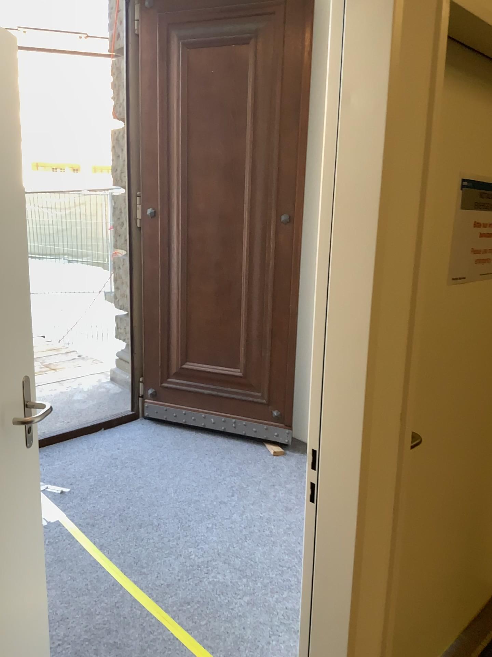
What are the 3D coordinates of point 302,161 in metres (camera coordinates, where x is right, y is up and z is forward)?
(0.34, 0.95, 3.23)

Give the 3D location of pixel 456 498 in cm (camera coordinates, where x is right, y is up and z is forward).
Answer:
(72, -60, 185)

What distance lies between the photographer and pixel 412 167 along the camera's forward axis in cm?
110

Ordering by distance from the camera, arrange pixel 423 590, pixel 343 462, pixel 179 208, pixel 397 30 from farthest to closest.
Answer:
1. pixel 179 208
2. pixel 423 590
3. pixel 343 462
4. pixel 397 30

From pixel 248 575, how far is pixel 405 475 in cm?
119

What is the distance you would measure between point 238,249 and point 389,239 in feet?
7.98

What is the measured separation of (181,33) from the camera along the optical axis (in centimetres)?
337

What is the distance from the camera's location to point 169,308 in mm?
3756

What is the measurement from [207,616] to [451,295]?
5.06 feet

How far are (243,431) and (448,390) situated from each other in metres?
2.22

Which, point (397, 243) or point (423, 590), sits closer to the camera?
point (397, 243)

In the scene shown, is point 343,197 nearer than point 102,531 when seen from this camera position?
Yes

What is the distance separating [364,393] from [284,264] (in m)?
2.37

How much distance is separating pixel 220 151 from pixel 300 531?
226 centimetres

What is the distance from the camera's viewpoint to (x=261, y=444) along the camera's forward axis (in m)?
3.68

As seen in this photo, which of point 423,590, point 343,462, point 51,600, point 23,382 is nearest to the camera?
point 343,462

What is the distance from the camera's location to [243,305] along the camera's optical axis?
3.55 metres

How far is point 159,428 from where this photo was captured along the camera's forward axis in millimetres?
3934

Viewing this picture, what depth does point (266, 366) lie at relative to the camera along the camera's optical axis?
11.7ft

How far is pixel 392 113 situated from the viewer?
1.02 m

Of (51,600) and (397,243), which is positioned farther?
(51,600)

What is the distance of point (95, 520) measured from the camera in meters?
2.74

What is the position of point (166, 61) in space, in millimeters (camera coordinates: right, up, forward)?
(-496, 1639, 3445)
